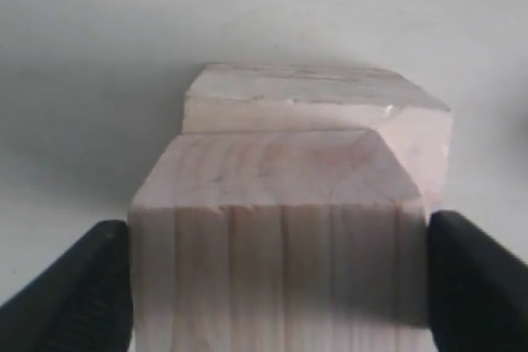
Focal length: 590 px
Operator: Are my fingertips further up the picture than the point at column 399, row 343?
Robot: yes
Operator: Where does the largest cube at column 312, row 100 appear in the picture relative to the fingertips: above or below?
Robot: above
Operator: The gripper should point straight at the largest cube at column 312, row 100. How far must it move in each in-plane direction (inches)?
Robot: right: 0.5 and up: 0.4
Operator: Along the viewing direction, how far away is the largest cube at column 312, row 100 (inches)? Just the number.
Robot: 6.9
